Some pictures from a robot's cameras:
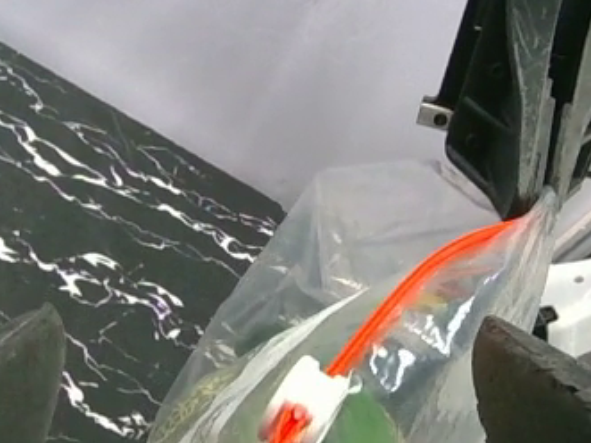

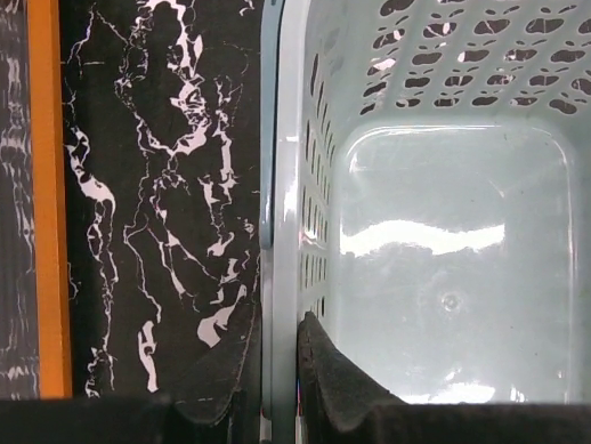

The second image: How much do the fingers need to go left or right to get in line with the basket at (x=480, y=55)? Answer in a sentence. It comes to 0.091 m right.
